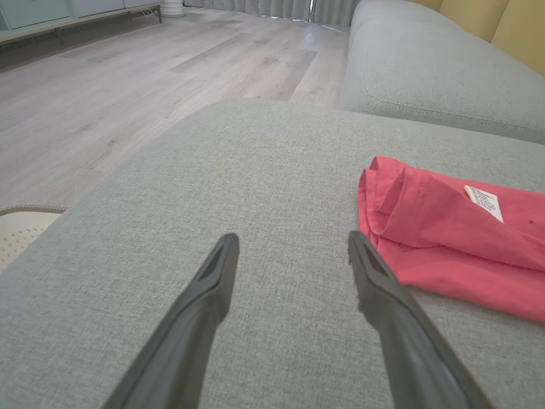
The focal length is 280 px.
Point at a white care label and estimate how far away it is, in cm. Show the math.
Pixel: (489, 200)
Edges: (465, 185), (500, 210)
Apparent size = sqrt((500 - 465)^2 + (210 - 185)^2) = 43 px
True size ≈ 2.9 cm
Depth = focal length * true size / apparent size = 280 * 2.9 / 43 = 18.9 cm
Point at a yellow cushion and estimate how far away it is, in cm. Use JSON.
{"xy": [464, 15], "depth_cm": 158.3}
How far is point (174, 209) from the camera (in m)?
0.216
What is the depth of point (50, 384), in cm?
13.0
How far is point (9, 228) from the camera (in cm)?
48.2
